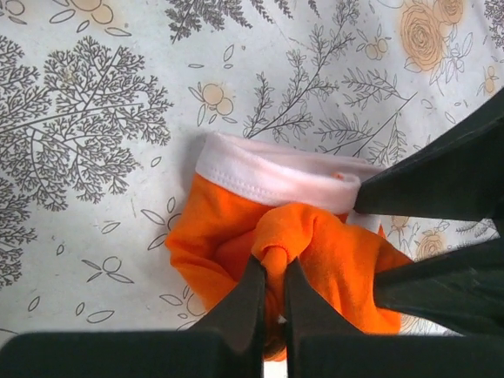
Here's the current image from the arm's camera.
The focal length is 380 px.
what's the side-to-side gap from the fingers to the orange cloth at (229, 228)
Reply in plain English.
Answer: For the orange cloth at (229, 228): 2.0 centimeters to the left.
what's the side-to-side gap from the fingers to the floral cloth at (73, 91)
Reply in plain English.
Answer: For the floral cloth at (73, 91): 7.9 centimeters to the left.
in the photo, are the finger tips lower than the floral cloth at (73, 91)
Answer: Yes.
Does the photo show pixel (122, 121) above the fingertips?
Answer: Yes.
